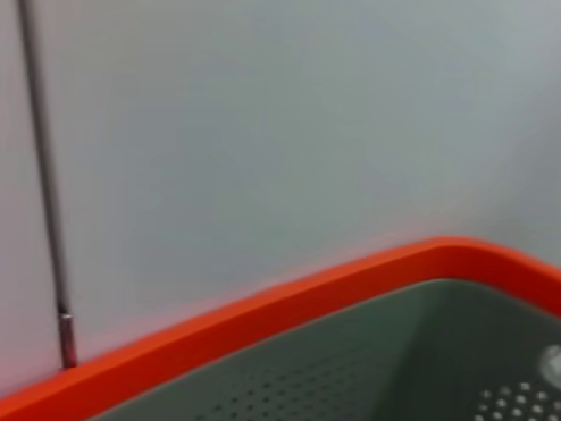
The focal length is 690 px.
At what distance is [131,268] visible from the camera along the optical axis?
29.2 cm

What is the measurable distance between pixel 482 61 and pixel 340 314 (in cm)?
15.7

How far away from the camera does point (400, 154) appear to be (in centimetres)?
36.7

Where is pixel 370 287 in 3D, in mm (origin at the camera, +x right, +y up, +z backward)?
(49, -42, -376)

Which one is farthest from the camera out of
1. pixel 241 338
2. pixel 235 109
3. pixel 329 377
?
pixel 329 377

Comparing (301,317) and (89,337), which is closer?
(89,337)

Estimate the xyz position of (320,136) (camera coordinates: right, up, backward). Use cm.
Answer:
(1.9, 3.5, -32.6)

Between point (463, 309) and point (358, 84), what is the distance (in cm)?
15.5

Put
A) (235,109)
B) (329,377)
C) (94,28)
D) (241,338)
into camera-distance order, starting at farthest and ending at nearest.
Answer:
(329,377)
(241,338)
(235,109)
(94,28)

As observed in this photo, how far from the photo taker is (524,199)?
1.524ft

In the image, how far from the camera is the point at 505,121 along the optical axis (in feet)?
1.360

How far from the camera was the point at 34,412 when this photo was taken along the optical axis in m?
0.279

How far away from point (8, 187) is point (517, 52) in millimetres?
283

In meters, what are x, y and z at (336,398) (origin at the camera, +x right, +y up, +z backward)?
(0.032, -0.109, -0.400)

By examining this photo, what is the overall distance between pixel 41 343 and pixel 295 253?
0.128 meters

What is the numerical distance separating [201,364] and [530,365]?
19.0 centimetres

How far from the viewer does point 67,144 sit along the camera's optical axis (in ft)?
0.826

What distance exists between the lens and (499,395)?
0.412m

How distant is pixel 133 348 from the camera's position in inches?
11.99

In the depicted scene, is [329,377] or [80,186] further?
[329,377]

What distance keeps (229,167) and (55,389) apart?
0.383ft

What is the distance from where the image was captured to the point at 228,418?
1.151 ft

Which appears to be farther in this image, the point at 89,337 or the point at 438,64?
the point at 438,64
